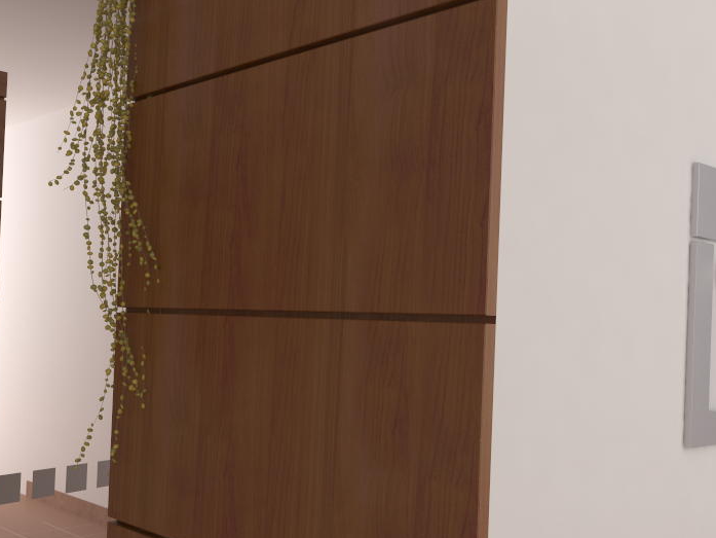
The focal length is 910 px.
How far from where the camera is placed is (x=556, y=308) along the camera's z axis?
1.20 meters

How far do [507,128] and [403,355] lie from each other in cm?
32

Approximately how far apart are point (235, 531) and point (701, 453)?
0.77 meters

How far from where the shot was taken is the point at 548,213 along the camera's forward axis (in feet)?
3.90

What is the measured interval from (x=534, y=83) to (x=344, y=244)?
1.11ft

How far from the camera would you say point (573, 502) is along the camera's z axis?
4.01ft

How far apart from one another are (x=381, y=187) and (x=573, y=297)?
0.98 feet

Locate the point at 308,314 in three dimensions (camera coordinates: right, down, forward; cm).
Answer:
(-7, 7, 137)

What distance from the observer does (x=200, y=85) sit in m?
1.59

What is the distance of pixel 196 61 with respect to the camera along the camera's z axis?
5.26 feet

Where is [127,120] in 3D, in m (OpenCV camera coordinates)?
(-0.44, -0.28, 1.76)

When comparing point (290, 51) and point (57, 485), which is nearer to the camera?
point (290, 51)

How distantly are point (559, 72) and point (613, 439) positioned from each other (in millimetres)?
519

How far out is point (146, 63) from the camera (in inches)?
68.0

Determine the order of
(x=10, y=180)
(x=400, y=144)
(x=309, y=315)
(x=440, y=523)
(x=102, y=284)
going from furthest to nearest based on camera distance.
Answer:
(x=10, y=180)
(x=102, y=284)
(x=309, y=315)
(x=400, y=144)
(x=440, y=523)

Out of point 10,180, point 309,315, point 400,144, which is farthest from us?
point 10,180

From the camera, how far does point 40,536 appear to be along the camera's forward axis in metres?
4.83

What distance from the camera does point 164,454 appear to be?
159 cm

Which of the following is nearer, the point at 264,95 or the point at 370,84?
the point at 370,84

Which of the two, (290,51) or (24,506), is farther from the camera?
(24,506)

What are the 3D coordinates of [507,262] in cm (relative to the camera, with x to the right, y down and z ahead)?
(19, -1, 113)

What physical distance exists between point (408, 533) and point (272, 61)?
77 cm

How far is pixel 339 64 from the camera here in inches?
52.2
